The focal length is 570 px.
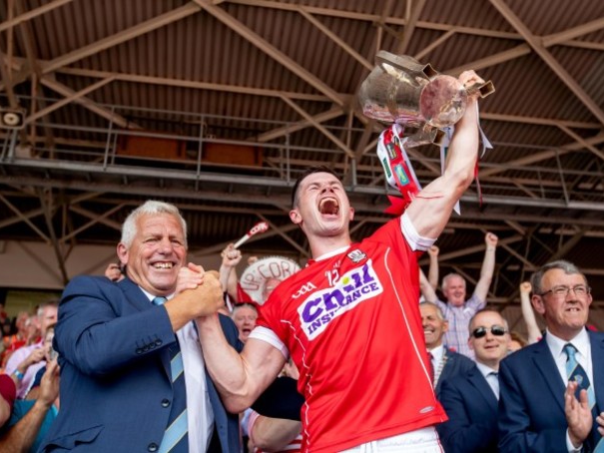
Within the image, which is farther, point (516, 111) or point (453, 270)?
point (453, 270)

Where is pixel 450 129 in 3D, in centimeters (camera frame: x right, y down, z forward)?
(54, -35, 206)

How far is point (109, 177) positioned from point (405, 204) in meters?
7.59

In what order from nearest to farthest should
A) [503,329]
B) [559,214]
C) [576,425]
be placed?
[576,425] < [503,329] < [559,214]

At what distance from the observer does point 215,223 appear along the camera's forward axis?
1364cm

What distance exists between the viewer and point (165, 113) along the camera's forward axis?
10.2 m

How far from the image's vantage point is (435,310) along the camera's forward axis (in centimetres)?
460

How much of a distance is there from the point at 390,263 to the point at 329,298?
250 mm

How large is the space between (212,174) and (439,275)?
889cm

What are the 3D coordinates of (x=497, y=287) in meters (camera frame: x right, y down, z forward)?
(5.64, 1.77, 16.46)

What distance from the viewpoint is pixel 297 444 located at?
2.88 m

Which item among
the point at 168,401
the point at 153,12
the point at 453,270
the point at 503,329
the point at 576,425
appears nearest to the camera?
the point at 168,401

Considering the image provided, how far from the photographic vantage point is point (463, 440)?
3333 millimetres

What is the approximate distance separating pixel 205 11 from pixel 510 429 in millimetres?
7555

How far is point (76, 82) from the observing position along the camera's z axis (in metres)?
9.72

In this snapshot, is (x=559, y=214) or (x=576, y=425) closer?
(x=576, y=425)

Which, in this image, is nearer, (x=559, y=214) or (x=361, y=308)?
(x=361, y=308)

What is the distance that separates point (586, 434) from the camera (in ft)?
8.50

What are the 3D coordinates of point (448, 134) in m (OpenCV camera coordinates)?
(0.53, -0.34, 2.08)

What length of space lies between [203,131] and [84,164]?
8.08 ft

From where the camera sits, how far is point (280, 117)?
35.1ft

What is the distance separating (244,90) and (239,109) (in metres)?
0.69

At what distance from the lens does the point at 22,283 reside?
46.3 feet
